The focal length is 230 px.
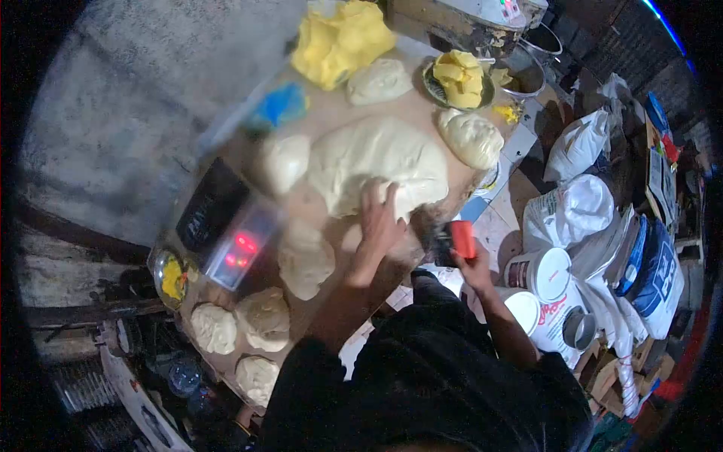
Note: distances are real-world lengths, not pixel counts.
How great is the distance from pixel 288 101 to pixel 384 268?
63.2 centimetres

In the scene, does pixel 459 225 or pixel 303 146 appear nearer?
pixel 459 225

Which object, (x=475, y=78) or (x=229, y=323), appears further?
(x=229, y=323)

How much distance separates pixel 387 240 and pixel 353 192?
0.19 m

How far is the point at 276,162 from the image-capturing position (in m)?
0.64

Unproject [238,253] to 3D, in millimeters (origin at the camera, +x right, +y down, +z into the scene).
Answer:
(-387, 92, 607)

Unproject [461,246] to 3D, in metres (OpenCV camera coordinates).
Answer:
(0.206, 0.053, 0.486)

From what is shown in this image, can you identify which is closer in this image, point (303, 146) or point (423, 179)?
point (423, 179)

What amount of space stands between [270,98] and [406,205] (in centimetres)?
61.6

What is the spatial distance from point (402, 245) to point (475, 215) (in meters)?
0.98

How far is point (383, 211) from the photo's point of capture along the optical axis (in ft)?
1.50

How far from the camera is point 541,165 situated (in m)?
1.33

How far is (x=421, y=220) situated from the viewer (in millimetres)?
626

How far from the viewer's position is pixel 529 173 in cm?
136.7

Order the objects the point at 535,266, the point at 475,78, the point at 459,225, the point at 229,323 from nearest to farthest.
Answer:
the point at 459,225 < the point at 475,78 < the point at 229,323 < the point at 535,266

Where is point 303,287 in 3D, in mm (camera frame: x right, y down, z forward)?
(-172, 171, 581)

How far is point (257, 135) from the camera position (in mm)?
661

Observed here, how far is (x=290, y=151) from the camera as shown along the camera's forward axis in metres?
0.65

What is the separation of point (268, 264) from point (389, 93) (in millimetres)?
631

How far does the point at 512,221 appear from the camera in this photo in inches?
52.46

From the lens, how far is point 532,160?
4.483 ft

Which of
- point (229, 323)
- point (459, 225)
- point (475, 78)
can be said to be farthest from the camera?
point (229, 323)

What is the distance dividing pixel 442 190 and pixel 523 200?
3.775ft
